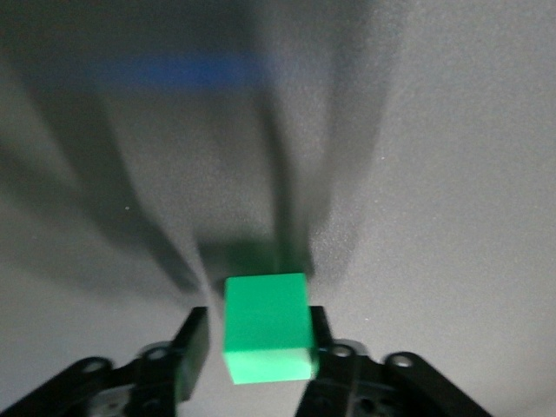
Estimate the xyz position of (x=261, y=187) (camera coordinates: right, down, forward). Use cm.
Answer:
(-0.7, -0.8, 11.3)

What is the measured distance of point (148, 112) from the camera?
0.092m

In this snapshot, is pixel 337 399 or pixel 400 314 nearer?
pixel 337 399

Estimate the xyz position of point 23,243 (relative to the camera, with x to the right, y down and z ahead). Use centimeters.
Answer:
(-9.7, 1.2, 12.5)

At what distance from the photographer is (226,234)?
128 mm

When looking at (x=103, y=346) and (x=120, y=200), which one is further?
(x=103, y=346)

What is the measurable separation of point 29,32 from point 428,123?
0.343 feet

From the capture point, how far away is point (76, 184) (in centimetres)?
10.8

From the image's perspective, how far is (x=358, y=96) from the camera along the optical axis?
0.092 meters

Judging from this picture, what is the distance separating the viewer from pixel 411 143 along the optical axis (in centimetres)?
10.4

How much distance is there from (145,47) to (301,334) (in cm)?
10.9

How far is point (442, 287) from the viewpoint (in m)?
0.164

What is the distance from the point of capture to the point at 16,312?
6.20 inches

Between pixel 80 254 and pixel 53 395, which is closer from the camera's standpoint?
pixel 53 395

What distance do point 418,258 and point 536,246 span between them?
52 millimetres

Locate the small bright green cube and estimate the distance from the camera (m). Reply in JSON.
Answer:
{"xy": [268, 327], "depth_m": 0.132}

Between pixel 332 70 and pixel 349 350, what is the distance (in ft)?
0.298

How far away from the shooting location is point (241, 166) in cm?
10.6
